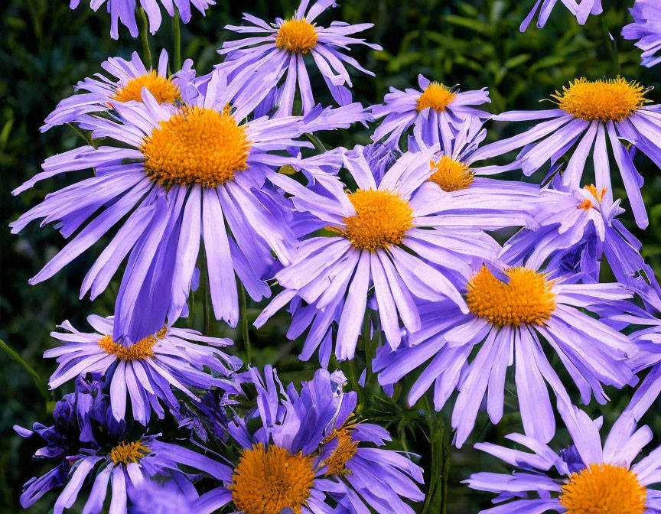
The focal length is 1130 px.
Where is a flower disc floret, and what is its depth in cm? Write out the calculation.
Position in the image: (196, 148)
Opposite edges: (144, 156), (248, 141)
Size in the image = √((248 − 144)² + (156 − 141)²) = 105 px
True size ≈ 1.4 cm
Depth = focal length × true size / size in the image = 1130 × 1.4 / 105 = 15.1 cm
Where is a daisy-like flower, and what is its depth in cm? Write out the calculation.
Position in the image: (177, 203)
Opposite edges: (33, 282), (357, 105)
Size in the image = √((357 − 33)² + (282 − 105)²) = 369 px
True size ≈ 5.0 cm
Depth = focal length × true size / size in the image = 1130 × 5.0 / 369 = 15.3 cm
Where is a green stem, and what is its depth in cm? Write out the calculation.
Position in the image: (244, 322)
Opposite edges: (240, 284), (249, 362)
Size in the image = √((249 − 240)² + (362 − 284)²) = 79 px
True size ≈ 1.3 cm
Depth = focal length × true size / size in the image = 1130 × 1.3 / 79 = 18.6 cm
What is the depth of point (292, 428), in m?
0.151
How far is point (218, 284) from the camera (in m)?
0.144
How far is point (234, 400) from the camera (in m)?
0.166
